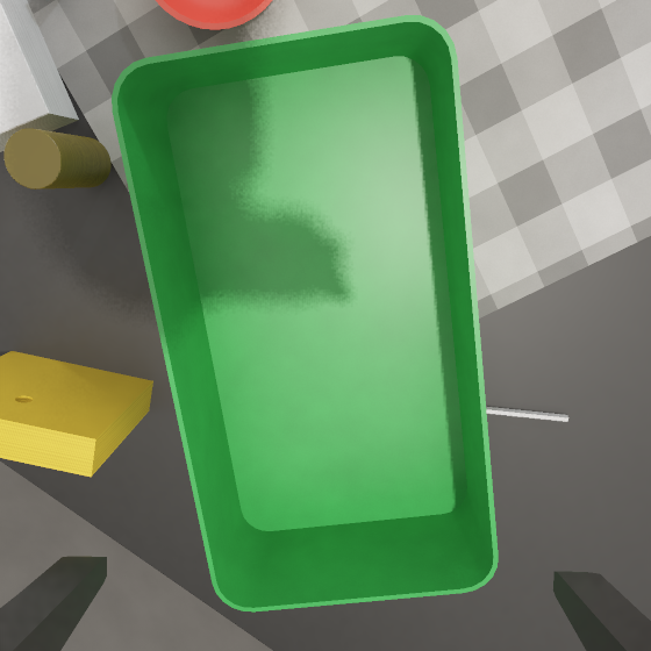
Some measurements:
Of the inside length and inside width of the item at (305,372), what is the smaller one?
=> 14.6 cm
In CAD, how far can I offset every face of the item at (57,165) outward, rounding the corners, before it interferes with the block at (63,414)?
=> 10.9 cm
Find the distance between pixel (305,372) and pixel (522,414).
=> 13.5 cm
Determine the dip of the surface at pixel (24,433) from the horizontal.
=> 0 deg
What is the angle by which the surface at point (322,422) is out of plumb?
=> 90 deg
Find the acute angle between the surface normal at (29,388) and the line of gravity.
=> 90 deg
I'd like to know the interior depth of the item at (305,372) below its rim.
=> 7.2 cm
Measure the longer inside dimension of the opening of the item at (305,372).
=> 27.4 cm
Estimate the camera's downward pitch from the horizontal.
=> 76 deg
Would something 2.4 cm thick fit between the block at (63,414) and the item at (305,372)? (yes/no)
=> Yes
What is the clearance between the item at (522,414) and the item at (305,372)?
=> 0.7 cm
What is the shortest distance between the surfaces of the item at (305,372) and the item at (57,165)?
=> 3.4 cm
